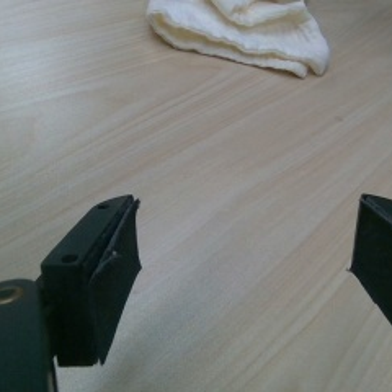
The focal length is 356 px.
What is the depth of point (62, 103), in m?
0.207
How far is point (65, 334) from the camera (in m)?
0.069
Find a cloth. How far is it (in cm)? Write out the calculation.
Pixel: (242, 33)
Edges: (164, 39), (326, 39)
Size in the image = 326 - 164 = 162 px
Physical size ~ 13.2 cm
Depth = focal length * physical size / size in the image = 356 * 13.2 / 162 = 29.0 cm
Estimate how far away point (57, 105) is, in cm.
20.5
